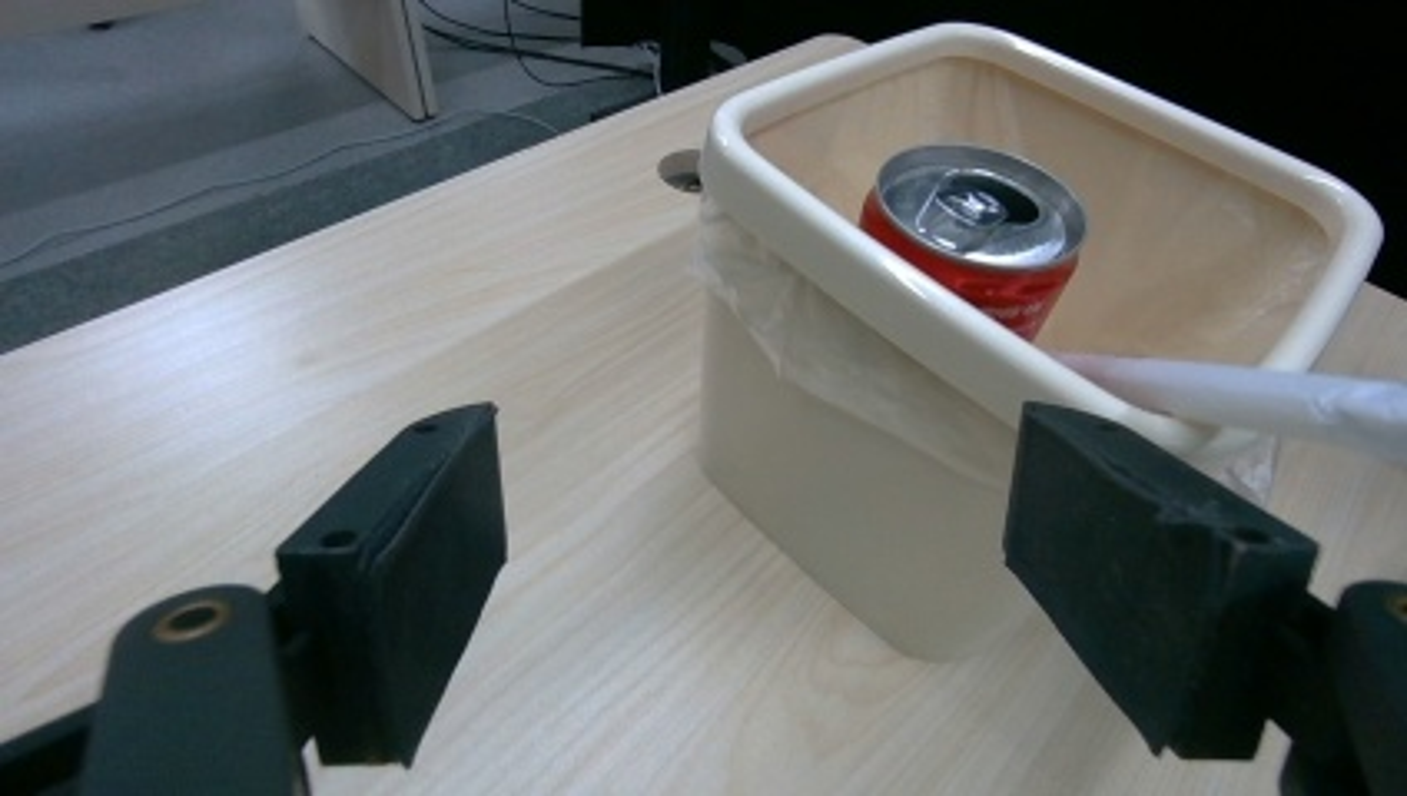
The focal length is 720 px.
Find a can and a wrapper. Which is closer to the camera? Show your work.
Can: pixel (977, 227), depth ≈ 18.0 cm
Wrapper: pixel (1262, 399), depth ≈ 12.8 cm
Comparison: 12.8 < 18.0
Closer to the camera: wrapper
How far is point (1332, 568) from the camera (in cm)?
30.7
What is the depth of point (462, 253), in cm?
38.7
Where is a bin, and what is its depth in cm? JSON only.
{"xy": [864, 499], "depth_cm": 22.6}
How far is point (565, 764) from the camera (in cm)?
23.1
